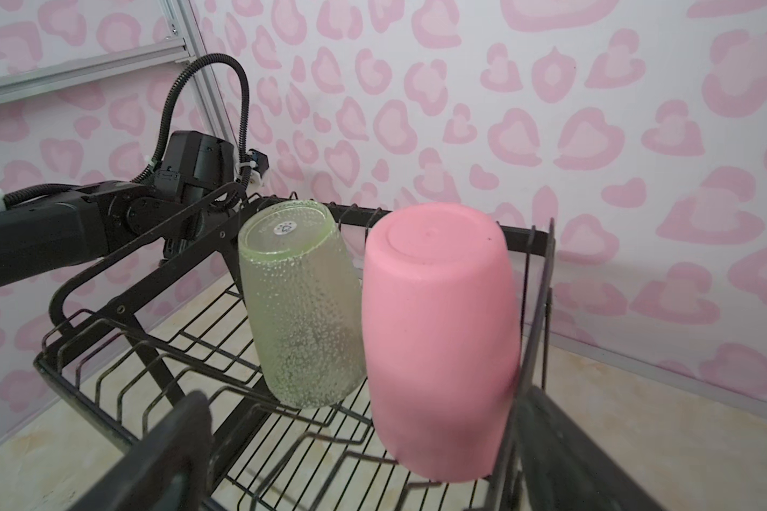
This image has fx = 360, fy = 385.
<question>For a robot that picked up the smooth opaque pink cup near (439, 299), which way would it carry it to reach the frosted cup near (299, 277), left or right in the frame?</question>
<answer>Left</answer>
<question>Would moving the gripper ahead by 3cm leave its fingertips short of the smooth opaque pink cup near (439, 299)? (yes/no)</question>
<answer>Yes</answer>
